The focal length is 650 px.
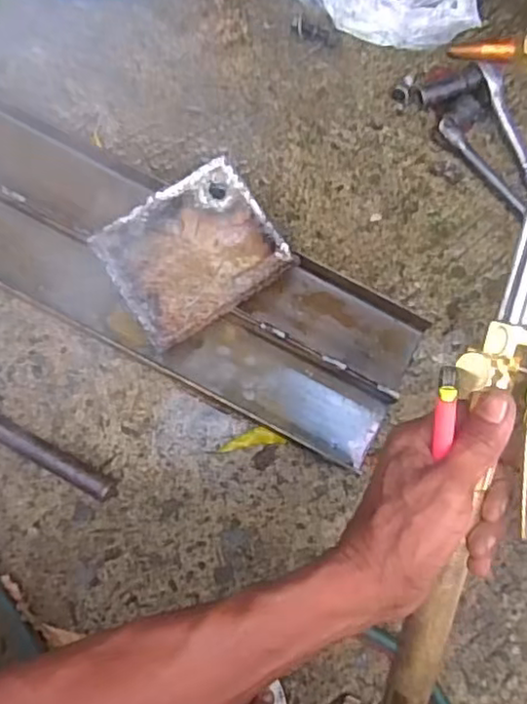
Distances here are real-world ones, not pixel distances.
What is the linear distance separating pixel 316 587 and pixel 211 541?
26.1cm

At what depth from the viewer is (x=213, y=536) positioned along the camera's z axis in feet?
1.889

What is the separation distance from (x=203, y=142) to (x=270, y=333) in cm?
21.0

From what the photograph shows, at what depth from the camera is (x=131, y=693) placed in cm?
29.1

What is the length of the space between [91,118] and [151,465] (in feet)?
1.104

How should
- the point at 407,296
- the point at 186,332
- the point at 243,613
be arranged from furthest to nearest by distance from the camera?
1. the point at 407,296
2. the point at 186,332
3. the point at 243,613

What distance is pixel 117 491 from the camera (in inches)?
22.88

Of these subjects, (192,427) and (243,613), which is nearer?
(243,613)

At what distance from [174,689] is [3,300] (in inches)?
16.28

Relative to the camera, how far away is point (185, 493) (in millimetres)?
583

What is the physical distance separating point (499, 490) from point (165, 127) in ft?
1.526

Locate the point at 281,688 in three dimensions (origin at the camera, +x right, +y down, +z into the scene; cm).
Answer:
(1.5, 27.9, 54.0)

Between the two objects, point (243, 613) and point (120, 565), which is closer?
point (243, 613)

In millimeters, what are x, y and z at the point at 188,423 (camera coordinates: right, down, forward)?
(-67, 65, 594)

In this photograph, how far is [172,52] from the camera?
2.137 ft

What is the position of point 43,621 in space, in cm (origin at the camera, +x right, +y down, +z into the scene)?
(-18.6, 22.9, 56.3)

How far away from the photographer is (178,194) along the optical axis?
577 mm

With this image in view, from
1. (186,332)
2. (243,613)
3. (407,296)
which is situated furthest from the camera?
(407,296)

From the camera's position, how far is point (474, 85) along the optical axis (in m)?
0.641

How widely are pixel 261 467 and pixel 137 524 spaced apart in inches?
4.67

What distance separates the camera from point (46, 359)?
598 mm

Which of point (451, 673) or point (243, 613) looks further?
point (451, 673)

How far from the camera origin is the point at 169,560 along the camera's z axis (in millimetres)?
571
